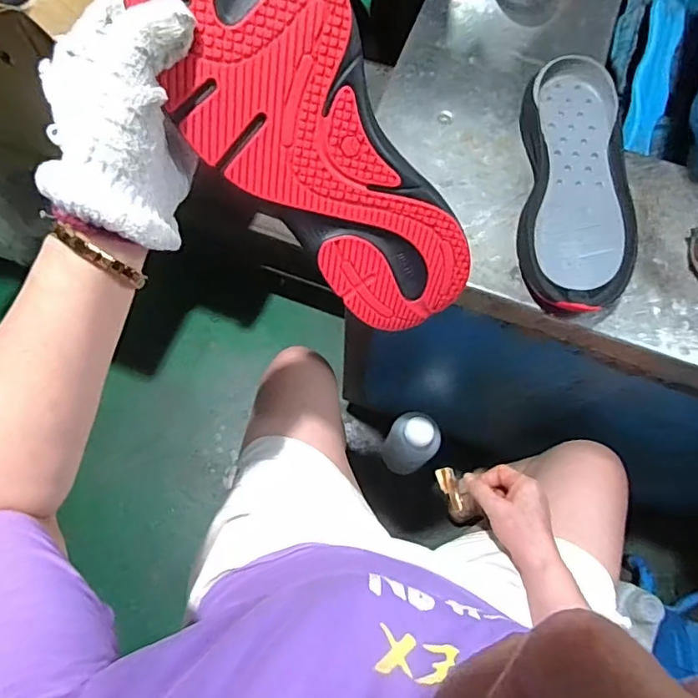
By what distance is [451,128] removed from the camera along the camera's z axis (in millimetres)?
590

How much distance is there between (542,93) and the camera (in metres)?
0.574

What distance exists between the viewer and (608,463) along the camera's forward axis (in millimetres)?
653

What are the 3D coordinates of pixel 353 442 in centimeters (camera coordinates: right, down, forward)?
(1.0, 20.9, 116.2)

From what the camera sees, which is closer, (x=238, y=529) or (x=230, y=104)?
(x=230, y=104)

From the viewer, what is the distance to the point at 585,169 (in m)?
0.546

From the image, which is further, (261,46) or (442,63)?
(442,63)

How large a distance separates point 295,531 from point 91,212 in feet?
1.222

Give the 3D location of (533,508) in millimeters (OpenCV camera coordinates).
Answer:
(189, 163, 531)

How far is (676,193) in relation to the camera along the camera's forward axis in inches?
22.44

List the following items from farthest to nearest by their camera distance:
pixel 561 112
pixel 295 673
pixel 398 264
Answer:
pixel 561 112 > pixel 398 264 > pixel 295 673

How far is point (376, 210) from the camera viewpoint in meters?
0.333

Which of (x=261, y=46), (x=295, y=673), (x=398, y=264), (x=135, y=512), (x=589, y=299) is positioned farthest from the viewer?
(x=135, y=512)

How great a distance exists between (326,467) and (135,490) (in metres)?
0.726

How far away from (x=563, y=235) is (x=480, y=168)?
0.122 m

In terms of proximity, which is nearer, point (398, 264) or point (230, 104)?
point (230, 104)

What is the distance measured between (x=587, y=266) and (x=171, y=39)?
41.1cm

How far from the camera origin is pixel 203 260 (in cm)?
121.8

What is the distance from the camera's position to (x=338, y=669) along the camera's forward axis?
0.263m

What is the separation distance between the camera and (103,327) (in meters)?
0.304

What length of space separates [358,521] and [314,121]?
41.6cm

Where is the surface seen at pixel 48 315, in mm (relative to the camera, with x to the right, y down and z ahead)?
(-161, -18, 278)

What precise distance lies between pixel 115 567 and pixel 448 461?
749 mm
